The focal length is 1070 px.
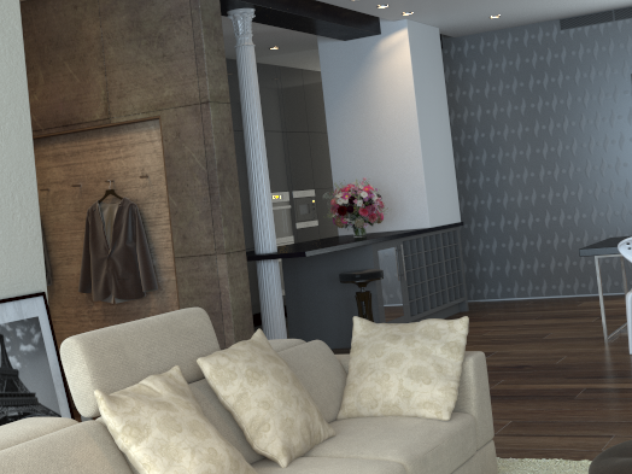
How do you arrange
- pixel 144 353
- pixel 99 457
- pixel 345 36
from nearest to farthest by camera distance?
pixel 99 457, pixel 144 353, pixel 345 36

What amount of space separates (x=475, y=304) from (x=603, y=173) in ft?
6.47

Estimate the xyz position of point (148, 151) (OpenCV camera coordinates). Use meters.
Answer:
(-1.17, -0.60, 7.39)

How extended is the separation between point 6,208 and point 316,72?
8.89m

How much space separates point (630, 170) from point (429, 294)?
270cm

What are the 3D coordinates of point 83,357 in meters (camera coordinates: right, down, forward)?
(-0.74, 0.39, 3.42)

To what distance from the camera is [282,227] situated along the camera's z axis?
1260 cm

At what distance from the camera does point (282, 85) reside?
507 inches

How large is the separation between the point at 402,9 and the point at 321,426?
6480 mm

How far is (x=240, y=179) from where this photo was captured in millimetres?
11805

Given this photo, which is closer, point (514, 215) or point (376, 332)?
point (376, 332)

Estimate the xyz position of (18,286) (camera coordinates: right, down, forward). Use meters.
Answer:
(-1.48, 0.25, 5.27)

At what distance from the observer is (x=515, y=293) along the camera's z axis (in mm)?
12075

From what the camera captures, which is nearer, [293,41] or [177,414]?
[177,414]

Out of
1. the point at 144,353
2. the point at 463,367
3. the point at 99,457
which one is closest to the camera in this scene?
the point at 99,457

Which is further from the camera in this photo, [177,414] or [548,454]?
[548,454]

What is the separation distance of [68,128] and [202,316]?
391 centimetres

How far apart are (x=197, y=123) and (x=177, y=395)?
150 inches

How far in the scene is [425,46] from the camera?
10859 mm

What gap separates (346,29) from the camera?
10.0m

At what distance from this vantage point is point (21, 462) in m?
2.99

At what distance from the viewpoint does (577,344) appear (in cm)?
846

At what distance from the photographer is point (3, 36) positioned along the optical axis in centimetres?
528
